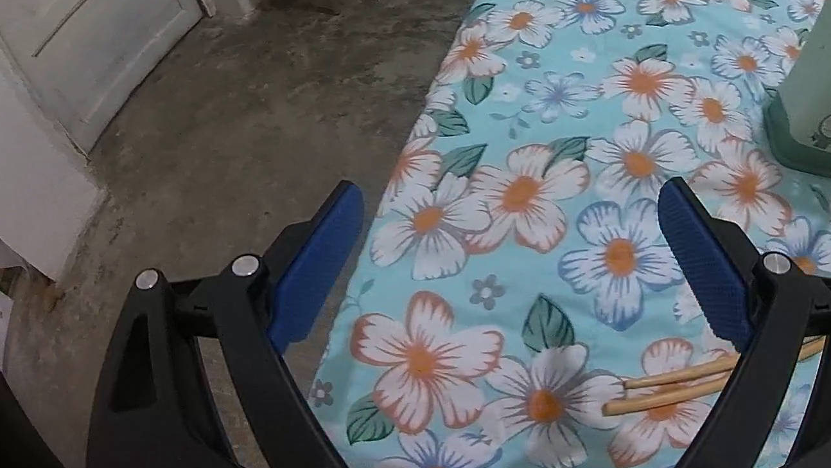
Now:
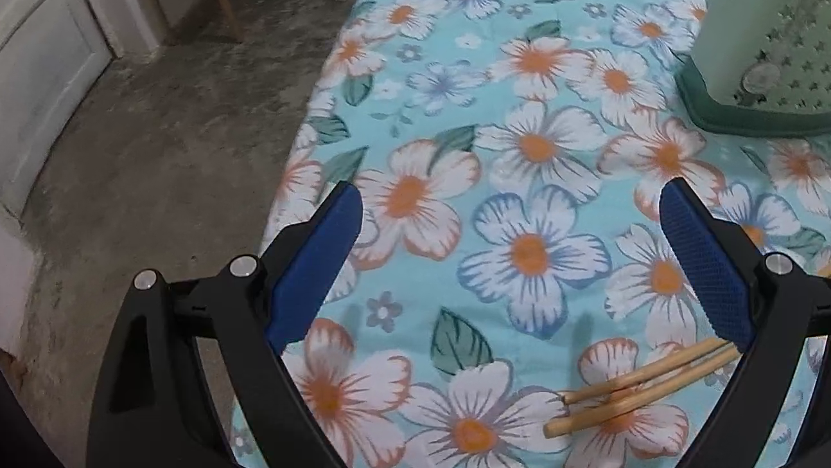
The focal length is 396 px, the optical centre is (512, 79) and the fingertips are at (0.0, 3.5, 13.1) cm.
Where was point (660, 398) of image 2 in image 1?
[701, 396]
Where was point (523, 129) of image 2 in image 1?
[629, 146]
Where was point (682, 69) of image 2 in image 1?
[770, 103]
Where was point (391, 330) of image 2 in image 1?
[491, 308]
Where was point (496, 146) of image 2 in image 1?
[604, 159]
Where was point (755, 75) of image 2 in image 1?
out of view
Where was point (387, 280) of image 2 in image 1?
[494, 265]
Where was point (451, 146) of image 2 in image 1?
[565, 154]
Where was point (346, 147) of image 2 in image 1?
[466, 142]
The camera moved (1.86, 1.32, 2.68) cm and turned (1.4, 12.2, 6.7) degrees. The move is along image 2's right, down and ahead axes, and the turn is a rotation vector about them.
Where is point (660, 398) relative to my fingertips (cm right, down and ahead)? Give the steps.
In image 1: (701, 396)
Lens distortion: too large to triangulate
Depth by eye ≈ 11.8 cm
Right of the camera ≈ 6.3 cm
Down from the camera ≈ 13.6 cm
Offset = (right, down, depth) - fingertips = (6.3, 13.6, 11.8) - (0.0, 3.5, 13.1) = (6.3, 10.1, -1.3) cm
Would the fingertips close on that exact spot? no
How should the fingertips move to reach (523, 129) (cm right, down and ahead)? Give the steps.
In image 1: (629, 146)
Lens distortion: too large to triangulate
Depth by eye ≈ 20.6 cm
Right of the camera = (x - centre x) × depth / focal length = (523 - 512) × 20.6 / 396 = 0.6 cm
Down from the camera = (y - centre y) × depth / focal length = (129 - 79) × 20.6 / 396 = 2.6 cm
Offset = (right, down, depth) - fingertips = (0.6, 2.6, 20.6) - (0.0, 3.5, 13.1) = (0.6, -0.9, 7.5) cm
Would the fingertips close on that exact spot? no
